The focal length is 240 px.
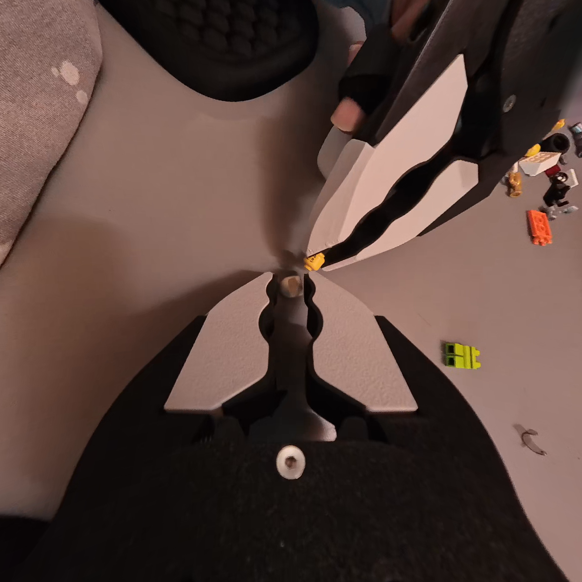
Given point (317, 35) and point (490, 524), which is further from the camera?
point (317, 35)

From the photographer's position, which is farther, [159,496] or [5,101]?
[5,101]

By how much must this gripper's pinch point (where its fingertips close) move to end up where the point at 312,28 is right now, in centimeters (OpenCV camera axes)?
(1.6, -18.8, 3.9)

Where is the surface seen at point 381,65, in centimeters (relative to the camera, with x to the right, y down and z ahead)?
(3.6, -9.0, 9.7)

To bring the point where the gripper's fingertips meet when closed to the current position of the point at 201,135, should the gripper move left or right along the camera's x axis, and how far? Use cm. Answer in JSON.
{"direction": "left", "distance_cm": 5.9}

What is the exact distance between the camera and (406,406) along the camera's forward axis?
0.209ft

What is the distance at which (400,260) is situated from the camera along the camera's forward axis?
0.572 ft

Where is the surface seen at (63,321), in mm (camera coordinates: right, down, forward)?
(-115, 16, 123)

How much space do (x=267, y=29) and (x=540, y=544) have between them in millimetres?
261

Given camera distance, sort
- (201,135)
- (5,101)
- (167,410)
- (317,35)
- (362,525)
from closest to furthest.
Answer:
1. (362,525)
2. (167,410)
3. (5,101)
4. (201,135)
5. (317,35)

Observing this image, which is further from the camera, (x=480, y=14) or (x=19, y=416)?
(x=19, y=416)

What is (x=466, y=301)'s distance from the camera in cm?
17.9

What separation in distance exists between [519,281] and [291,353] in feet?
0.634

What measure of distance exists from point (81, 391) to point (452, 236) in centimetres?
25.4

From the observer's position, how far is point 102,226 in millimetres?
136

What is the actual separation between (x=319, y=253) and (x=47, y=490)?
0.547ft

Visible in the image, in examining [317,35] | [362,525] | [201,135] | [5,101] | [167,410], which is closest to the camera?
[362,525]

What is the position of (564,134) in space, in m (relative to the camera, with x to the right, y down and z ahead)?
(0.250, -0.143, 0.223)

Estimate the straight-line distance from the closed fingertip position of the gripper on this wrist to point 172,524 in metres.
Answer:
0.115

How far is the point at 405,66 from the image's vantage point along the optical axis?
8.6 centimetres

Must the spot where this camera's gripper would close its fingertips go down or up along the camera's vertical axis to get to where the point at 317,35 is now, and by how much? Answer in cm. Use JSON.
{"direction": "up", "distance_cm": 19.0}

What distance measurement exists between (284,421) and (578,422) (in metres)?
0.220

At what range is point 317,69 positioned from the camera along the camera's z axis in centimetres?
19.3

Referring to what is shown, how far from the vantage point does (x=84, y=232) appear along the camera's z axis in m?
0.133

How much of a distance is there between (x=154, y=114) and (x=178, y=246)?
0.090 metres

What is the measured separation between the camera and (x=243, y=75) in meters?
0.161

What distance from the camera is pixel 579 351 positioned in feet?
0.633
